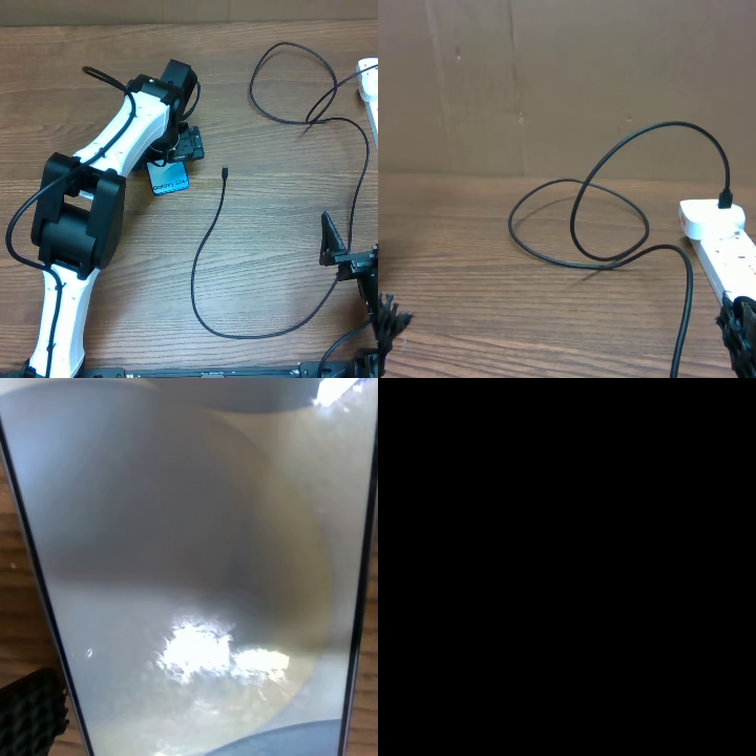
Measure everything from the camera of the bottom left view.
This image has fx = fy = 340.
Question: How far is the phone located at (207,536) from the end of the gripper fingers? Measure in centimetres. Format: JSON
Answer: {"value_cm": 4.4}

